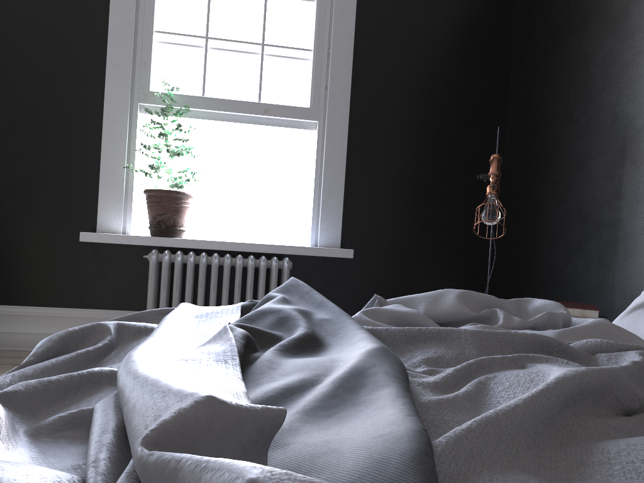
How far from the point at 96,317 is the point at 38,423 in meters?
3.70

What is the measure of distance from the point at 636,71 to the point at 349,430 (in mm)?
3348

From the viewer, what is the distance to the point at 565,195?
3.84 meters

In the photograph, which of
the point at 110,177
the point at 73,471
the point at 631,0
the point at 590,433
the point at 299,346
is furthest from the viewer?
the point at 110,177

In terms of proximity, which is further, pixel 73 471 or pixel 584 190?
pixel 584 190

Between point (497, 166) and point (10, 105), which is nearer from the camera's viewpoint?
point (497, 166)

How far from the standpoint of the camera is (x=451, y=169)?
185 inches

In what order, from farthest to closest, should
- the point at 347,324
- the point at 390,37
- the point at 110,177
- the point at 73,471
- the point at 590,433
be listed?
the point at 390,37, the point at 110,177, the point at 347,324, the point at 590,433, the point at 73,471

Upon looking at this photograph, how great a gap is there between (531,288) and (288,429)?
384cm

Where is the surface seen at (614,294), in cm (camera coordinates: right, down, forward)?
(173, 25, 329)

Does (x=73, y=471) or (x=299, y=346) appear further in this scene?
(x=299, y=346)

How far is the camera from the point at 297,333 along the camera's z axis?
4.11 feet

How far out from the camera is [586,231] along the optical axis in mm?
3588

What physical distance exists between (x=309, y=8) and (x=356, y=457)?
4.35 meters

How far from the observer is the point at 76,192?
4223mm

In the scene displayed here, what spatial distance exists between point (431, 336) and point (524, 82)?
12.2ft

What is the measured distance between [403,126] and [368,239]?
988 millimetres

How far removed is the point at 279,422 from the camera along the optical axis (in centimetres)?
57

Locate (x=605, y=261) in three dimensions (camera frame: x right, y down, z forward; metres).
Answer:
(1.72, 0.05, 3.38)

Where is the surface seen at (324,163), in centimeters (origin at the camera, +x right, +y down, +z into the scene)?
(2, -70, 438)

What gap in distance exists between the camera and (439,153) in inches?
184

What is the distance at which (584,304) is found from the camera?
113 inches

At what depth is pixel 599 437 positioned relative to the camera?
898 mm
